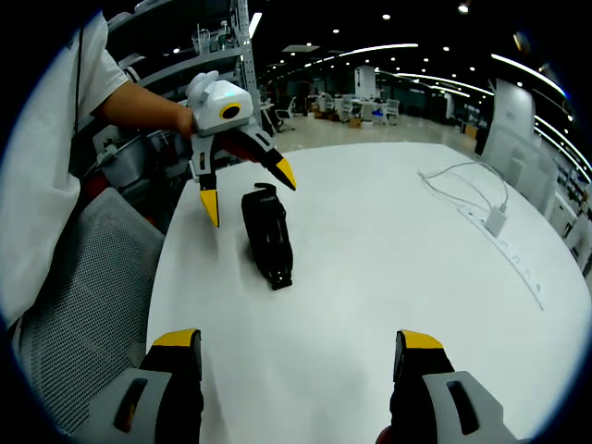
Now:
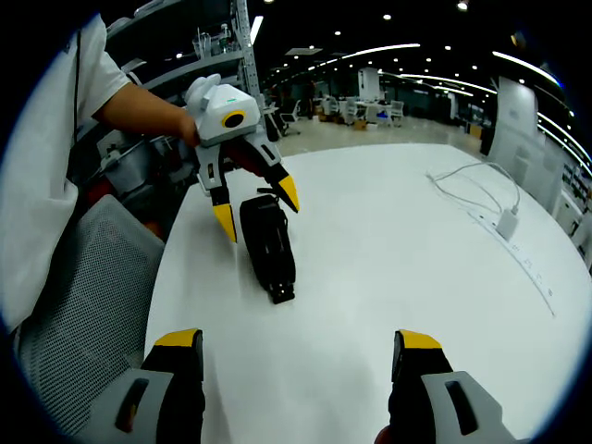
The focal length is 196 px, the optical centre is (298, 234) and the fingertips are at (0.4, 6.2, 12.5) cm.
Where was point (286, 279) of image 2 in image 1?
[284, 266]
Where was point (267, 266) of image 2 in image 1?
[267, 255]
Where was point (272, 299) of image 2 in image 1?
[271, 285]
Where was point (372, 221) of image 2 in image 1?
[365, 216]
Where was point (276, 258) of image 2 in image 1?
[275, 249]
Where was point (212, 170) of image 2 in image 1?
[203, 158]
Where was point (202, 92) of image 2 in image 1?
[202, 87]
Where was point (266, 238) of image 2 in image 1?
[267, 227]
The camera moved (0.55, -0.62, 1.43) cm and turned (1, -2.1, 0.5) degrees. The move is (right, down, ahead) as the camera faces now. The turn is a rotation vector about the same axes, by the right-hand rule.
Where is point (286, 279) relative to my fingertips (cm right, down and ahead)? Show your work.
In image 1: (284, 266)
Lens distortion: small
Without the rotation = (284, 266) rotated by (-1, 2.1, -0.5) degrees = (291, 270)
Parallax in y = 270 − 279 = -9 px, too small to triangulate
Depth by eye ≈ 20.4 cm
Right of the camera = (x − centre x) × depth / focal length = (286 − 298) × 20.4 / 196 = -1.2 cm
Down from the camera = (y − centre y) × depth / focal length = (279 − 234) × 20.4 / 196 = 4.7 cm
Offset = (right, down, depth) − fingertips = (-1.2, 4.7, 20.4) − (0.4, 6.2, 12.5) = (-1.6, -1.5, 7.9) cm
Is that point where the fingertips would close? no
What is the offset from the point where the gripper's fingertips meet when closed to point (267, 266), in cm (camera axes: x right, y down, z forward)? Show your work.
In image 1: (267, 255)
Lens distortion: small
Without the rotation = (267, 255) rotated by (-1, 2.1, -0.5) degrees = (274, 259)
Parallax in x = 274 − 267 = 7 px, too small to triangulate
Depth by eye ≈ 19.7 cm
Right of the camera = (x − centre x) × depth / focal length = (267 − 298) × 19.7 / 196 = -3.1 cm
Down from the camera = (y − centre y) × depth / focal length = (266 − 234) × 19.7 / 196 = 3.2 cm
Offset = (right, down, depth) − fingertips = (-3.1, 3.2, 19.7) − (0.4, 6.2, 12.5) = (-3.5, -3.0, 7.2) cm
Is that point where the fingertips would close? no
